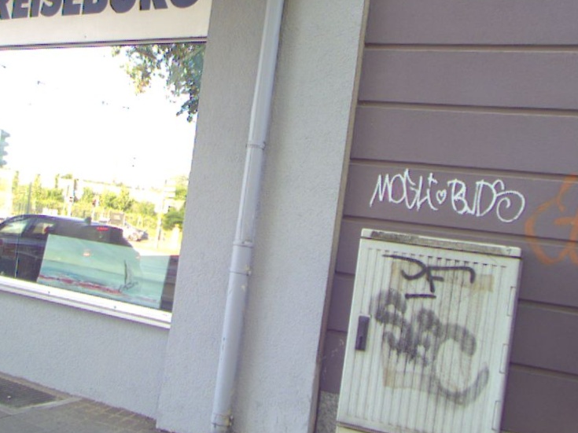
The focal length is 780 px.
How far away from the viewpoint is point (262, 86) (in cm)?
456

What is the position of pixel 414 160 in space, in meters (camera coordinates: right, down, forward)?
(0.66, -0.29, 4.36)

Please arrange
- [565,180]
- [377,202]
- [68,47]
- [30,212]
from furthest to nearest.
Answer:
1. [30,212]
2. [68,47]
3. [377,202]
4. [565,180]

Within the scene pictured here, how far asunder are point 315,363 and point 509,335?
1064mm

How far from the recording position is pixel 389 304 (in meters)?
4.02

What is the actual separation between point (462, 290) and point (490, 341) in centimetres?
26

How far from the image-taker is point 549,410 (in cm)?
407

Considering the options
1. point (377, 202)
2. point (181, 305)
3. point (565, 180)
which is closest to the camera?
point (565, 180)

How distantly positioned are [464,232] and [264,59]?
1.46 m

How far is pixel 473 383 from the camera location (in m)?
3.86

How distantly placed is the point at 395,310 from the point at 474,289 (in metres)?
0.39

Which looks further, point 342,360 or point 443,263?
point 342,360

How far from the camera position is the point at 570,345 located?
407 centimetres

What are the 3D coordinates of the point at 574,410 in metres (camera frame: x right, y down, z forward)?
(1.37, 0.91, 4.02)

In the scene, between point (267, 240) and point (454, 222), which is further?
point (267, 240)

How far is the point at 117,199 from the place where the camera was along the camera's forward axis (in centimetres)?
985

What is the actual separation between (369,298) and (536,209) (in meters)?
0.94

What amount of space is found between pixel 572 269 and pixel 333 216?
121 centimetres

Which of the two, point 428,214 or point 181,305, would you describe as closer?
point 428,214

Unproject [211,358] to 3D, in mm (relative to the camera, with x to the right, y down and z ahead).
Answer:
(-475, 835, 4703)

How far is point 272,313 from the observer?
451 centimetres

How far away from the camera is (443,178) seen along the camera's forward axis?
4.32 meters

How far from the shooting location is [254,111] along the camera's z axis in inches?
183
